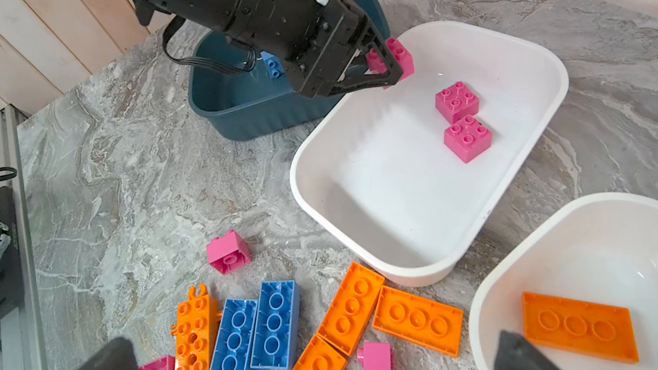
**If the picture were mirrored horizontally, on which side of the orange brick at [346, 320] would the orange lego at [584, 327] show up, right or left?
A: right
B: left**
B: left

**If this photo were rotated a full 360 degrees, would the orange lego at [584, 327] end up to the right or left of the orange brick at [346, 320]?
A: right
B: left**
A: right

